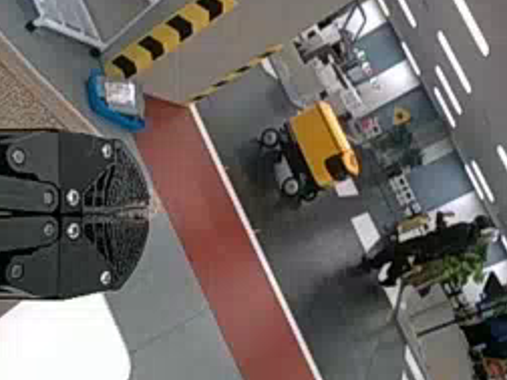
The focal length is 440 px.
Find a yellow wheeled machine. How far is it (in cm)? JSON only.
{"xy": [314, 157], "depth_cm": 407.8}
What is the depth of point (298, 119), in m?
4.156
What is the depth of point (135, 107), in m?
2.193
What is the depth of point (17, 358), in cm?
41.6
